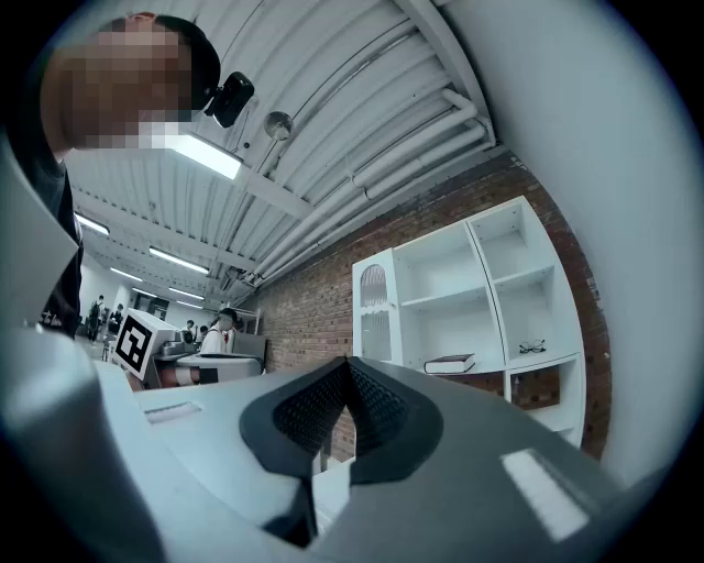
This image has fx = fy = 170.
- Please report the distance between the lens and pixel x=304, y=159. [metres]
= 1.29
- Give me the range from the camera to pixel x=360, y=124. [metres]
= 1.00
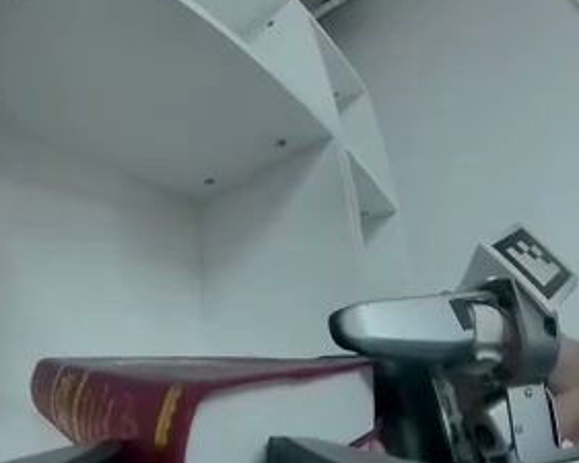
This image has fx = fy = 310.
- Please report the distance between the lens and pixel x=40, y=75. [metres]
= 0.22
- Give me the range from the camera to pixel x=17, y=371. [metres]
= 0.20
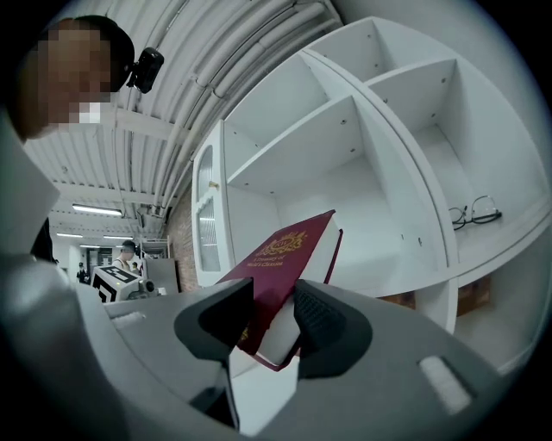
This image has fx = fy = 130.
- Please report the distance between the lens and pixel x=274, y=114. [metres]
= 0.46
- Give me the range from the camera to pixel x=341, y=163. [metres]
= 0.38
